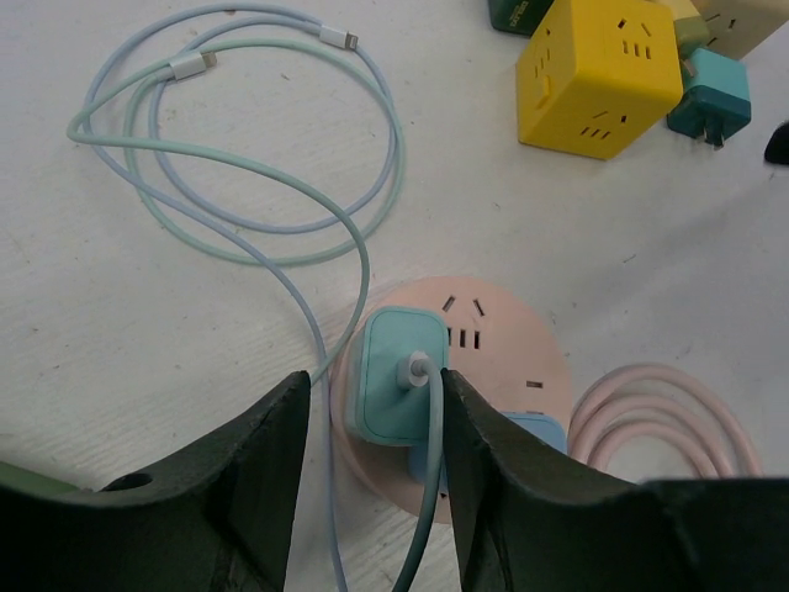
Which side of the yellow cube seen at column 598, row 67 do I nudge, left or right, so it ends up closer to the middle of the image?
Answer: Right.
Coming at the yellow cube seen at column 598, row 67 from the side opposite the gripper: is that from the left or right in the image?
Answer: Right.
